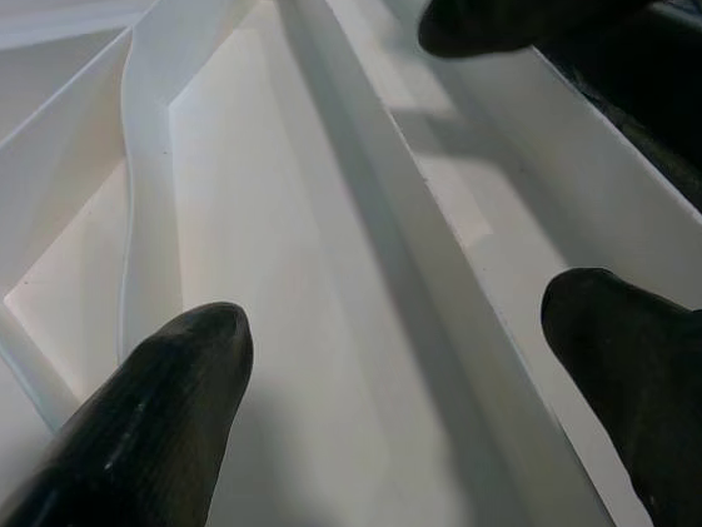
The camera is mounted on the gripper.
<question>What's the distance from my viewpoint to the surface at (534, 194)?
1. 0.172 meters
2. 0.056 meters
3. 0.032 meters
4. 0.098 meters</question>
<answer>1</answer>
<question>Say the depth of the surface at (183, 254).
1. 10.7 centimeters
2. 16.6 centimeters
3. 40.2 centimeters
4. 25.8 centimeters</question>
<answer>2</answer>
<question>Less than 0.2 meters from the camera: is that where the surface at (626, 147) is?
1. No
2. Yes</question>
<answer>2</answer>
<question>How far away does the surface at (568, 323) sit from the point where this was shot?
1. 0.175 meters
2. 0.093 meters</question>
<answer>2</answer>
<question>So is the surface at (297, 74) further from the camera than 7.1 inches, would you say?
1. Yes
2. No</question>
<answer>1</answer>
